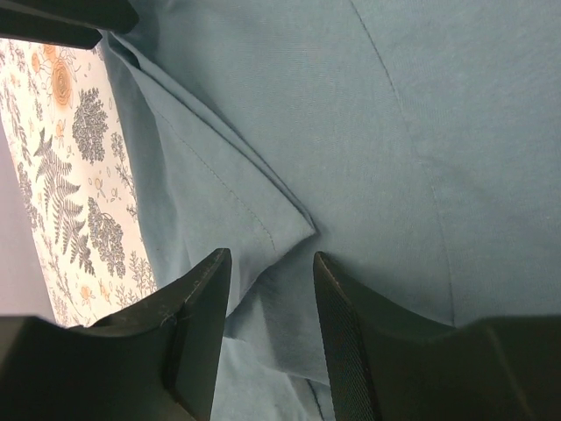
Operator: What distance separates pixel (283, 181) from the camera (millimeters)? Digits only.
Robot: 148
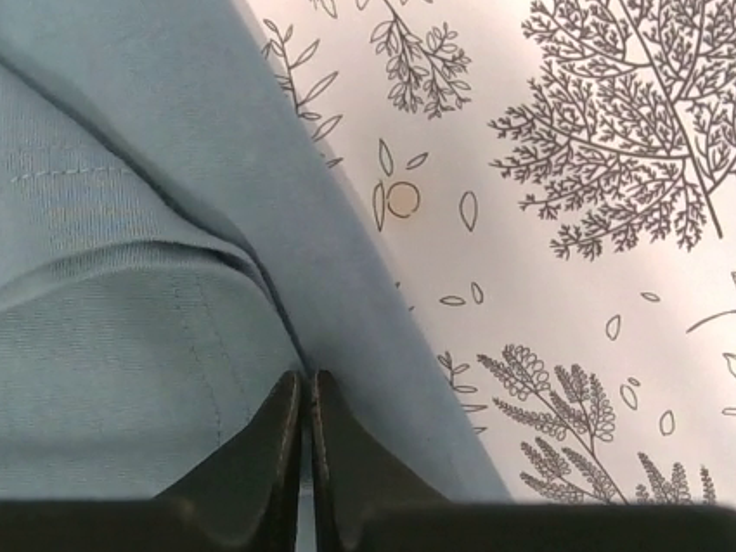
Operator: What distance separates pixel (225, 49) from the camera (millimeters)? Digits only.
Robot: 140
